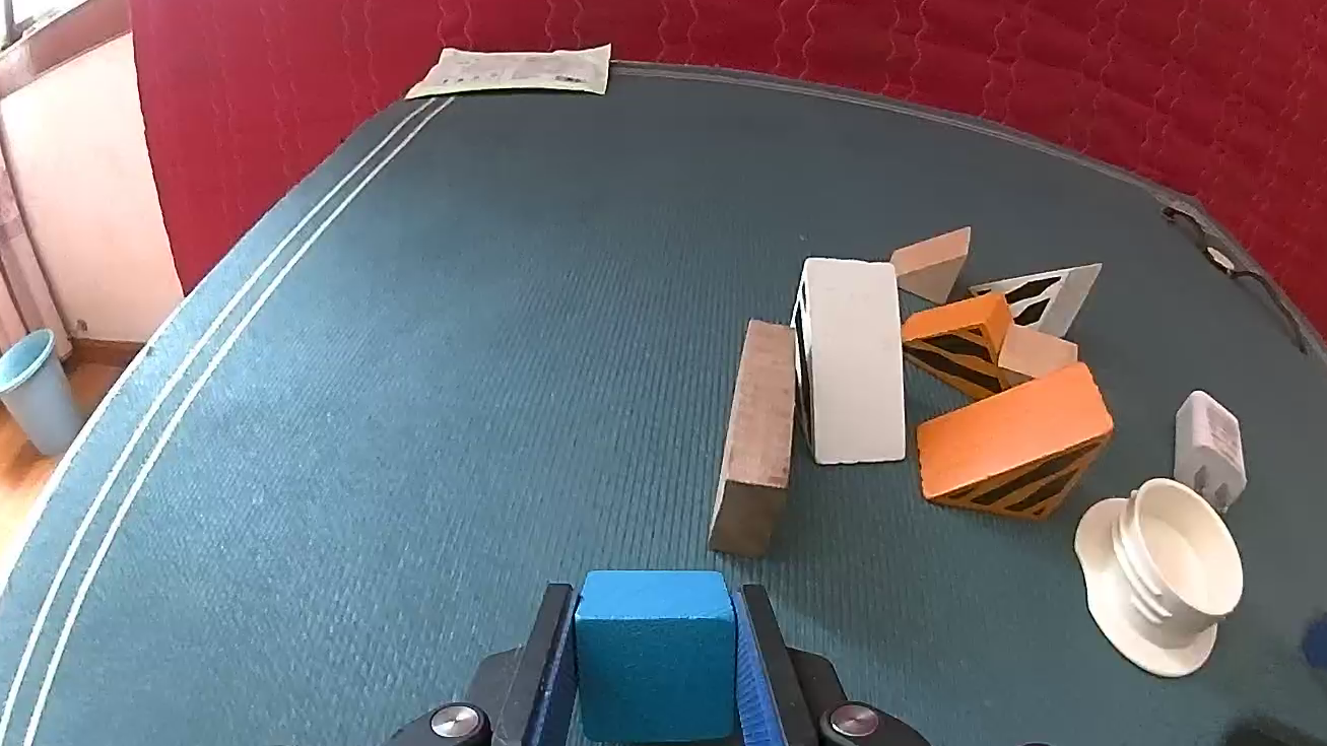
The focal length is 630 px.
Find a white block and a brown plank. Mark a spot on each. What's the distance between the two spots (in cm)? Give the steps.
White block: pixel (851, 361), depth ≈ 17.3 cm
Brown plank: pixel (754, 422), depth ≈ 14.6 cm
Difference in the image plane ≈ 3.7 cm
Depth difference = 17.3 − 14.6 = 2.7 cm
Straight-line distance = √(difference in the image plane² + depth difference²) = √(3.7² + 2.7²) = 4.6 cm
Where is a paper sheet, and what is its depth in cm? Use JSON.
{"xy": [516, 69], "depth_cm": 40.5}
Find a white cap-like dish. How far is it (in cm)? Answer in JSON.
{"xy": [1160, 574], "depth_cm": 12.5}
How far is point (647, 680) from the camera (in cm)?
10.9
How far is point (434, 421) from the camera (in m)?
0.177
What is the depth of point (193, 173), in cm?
54.5
